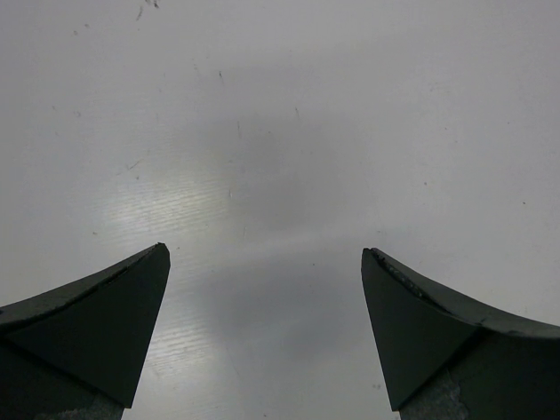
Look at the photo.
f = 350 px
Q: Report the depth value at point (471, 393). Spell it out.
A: Three inches.
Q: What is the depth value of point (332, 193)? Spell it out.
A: Fourteen inches.
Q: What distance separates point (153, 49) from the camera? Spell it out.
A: Fourteen inches.
